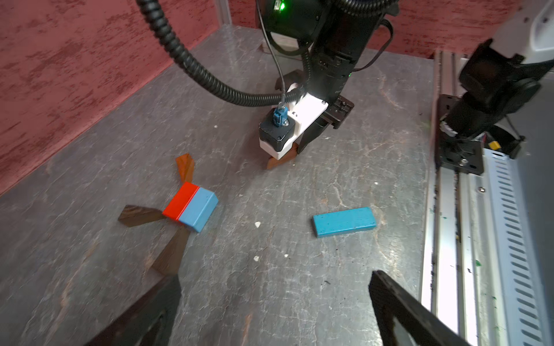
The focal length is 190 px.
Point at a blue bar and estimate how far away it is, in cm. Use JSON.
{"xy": [339, 222], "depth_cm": 29.2}
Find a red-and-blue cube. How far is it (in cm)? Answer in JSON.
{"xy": [191, 207], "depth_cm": 30.3}
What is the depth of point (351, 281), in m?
0.263
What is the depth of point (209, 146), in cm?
40.9
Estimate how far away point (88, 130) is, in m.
0.454
